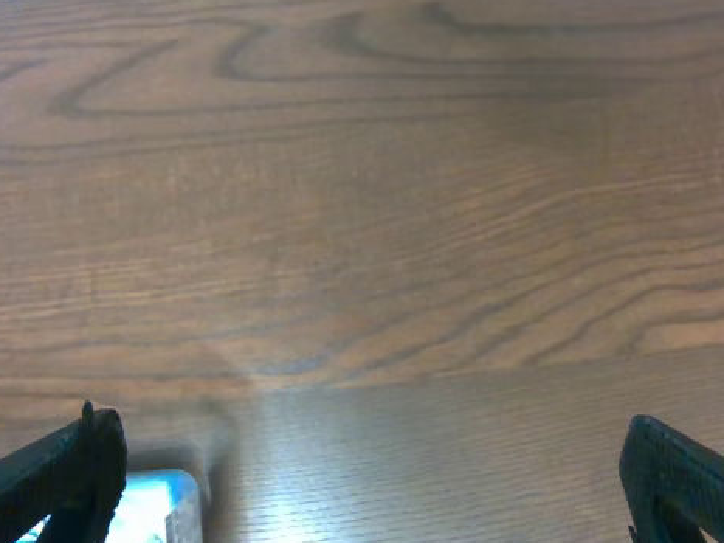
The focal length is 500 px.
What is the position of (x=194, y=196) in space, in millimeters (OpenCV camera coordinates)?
(-128, -58, 388)

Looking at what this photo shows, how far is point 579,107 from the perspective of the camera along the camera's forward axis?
375 millimetres

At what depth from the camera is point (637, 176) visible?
1.197 feet

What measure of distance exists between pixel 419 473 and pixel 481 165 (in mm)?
227

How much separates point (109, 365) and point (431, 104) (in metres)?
0.31

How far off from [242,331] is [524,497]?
23.0cm

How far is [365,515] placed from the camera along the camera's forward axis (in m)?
0.35

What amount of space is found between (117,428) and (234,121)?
0.34 meters

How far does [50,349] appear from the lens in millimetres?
381

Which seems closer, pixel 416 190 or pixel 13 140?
pixel 416 190

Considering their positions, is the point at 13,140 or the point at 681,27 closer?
the point at 681,27

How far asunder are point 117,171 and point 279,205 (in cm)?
13.3

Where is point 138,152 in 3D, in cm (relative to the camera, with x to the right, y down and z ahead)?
(-17.5, -9.3, 39.5)

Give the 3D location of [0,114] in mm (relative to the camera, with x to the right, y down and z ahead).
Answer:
(-291, -127, 408)

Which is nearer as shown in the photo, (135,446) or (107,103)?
(135,446)

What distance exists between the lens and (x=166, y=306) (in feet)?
1.24

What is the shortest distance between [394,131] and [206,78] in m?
0.16

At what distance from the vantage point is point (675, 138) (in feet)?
1.20

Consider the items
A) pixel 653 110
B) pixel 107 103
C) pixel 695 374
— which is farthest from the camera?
pixel 107 103

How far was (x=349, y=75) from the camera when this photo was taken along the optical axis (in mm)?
391

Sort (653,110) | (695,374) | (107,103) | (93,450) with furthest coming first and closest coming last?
(107,103) → (653,110) → (695,374) → (93,450)

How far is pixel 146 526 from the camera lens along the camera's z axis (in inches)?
12.55

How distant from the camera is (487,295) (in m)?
0.36
